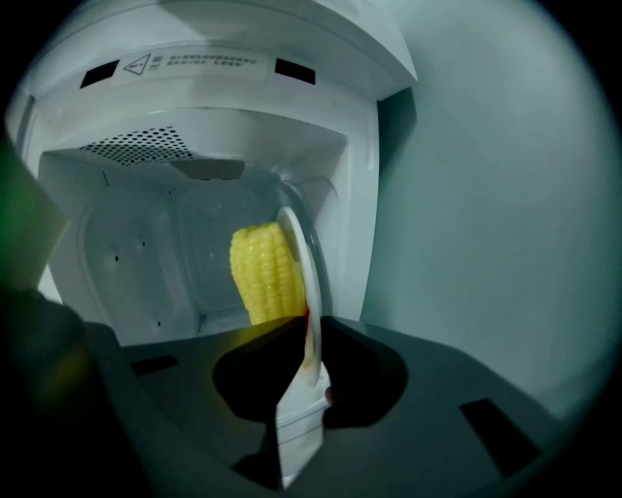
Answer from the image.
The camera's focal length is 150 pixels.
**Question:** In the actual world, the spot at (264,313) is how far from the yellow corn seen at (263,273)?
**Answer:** Estimated: 3.3 cm.

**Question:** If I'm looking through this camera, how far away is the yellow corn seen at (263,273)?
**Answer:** I'd estimate 10.2 cm.

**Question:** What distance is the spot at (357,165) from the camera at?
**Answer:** It's roughly 7.8 cm from the lens.

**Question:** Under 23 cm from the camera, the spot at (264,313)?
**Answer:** Yes

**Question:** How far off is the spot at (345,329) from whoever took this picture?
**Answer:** 7.6 cm or so.

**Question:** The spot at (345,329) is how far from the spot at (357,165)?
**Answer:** Around 9.5 cm, point to point.

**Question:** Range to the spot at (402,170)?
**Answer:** Approximately 8.2 cm.

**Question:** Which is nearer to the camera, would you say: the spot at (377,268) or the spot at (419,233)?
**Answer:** The spot at (419,233), I think.

